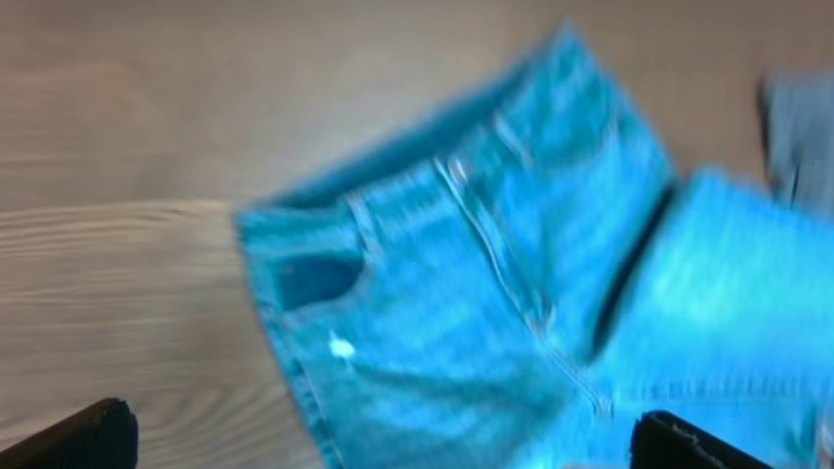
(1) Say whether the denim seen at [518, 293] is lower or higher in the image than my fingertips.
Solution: higher
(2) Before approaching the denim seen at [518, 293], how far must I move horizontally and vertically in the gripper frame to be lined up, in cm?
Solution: right 11.6, down 17.4
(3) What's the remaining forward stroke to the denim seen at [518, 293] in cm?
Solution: 33.1
